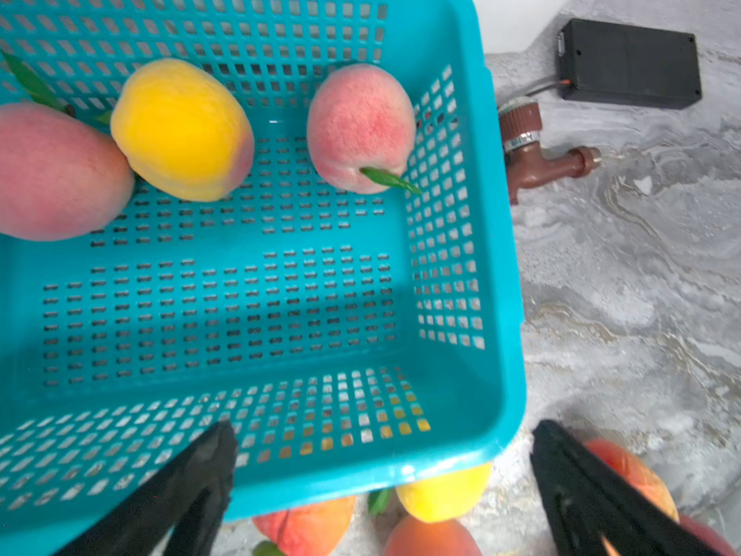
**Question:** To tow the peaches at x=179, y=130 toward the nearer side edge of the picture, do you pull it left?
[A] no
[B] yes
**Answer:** B

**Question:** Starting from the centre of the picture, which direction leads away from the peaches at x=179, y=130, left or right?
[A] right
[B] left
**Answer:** A

